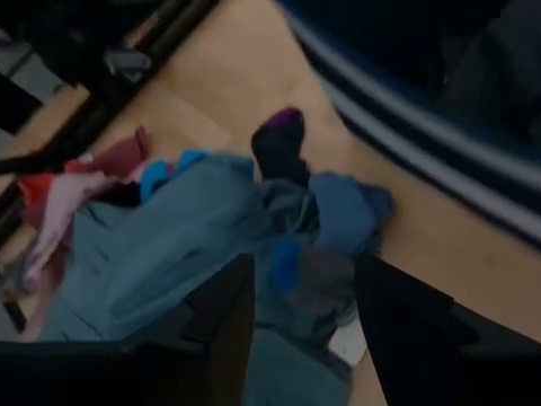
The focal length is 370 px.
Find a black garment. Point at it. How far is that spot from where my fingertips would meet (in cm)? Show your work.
Where the fingertips would meet: at (305, 267), depth ≈ 10.9 cm
Black garment: at (277, 140), depth ≈ 50.3 cm
Ahead = object depth - fingertip depth = 50.3 - 10.9 = 39.4 cm
Right of the fingertips ≈ 0.0 cm
Down from the fingertips ≈ -10.7 cm
Straight-line distance = √(ahead² + right² + down²) = √(39.4² + 0.0² + (-10.7)²) = 40.8 cm
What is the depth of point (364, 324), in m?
0.096
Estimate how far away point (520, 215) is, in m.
0.282
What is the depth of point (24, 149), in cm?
68.2
